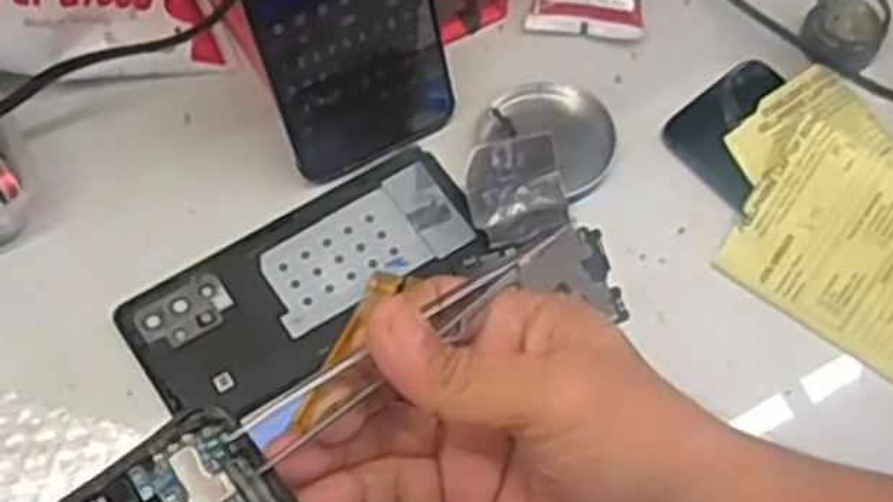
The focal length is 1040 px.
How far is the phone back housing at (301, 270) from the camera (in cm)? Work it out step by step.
Endpoints: (150, 382), (468, 210)
Physical size ≈ 15.8 cm
Apparent size = √((468 - 150)² + (382 - 210)²) = 362 px
Distance from the camera = focal length × physical size / apparent size = 1040 × 15.8 / 362 = 45.4 cm
